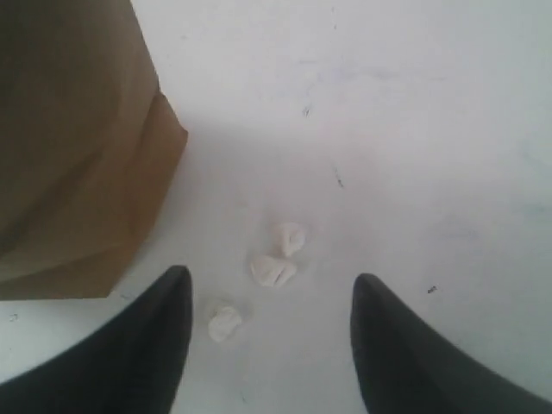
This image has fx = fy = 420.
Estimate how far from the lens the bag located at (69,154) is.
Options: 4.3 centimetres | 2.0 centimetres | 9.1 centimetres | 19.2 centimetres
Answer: 19.2 centimetres
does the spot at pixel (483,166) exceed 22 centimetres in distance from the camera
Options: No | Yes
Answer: Yes
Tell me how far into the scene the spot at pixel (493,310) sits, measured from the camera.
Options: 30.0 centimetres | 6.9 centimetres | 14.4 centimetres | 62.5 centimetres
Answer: 30.0 centimetres
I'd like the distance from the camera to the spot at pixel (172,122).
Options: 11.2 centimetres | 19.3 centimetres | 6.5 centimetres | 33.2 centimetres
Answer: 33.2 centimetres
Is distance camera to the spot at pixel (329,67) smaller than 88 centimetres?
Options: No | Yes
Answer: Yes
